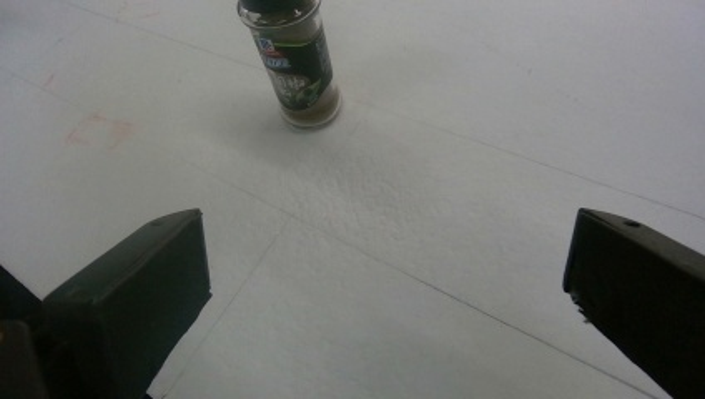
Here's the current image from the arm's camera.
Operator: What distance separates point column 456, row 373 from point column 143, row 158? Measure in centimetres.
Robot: 22.9 centimeters
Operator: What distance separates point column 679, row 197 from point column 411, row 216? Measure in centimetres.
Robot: 13.5 centimeters
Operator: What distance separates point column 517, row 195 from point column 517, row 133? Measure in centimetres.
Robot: 4.2 centimeters
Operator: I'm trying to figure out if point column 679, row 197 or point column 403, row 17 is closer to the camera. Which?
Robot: Point column 679, row 197
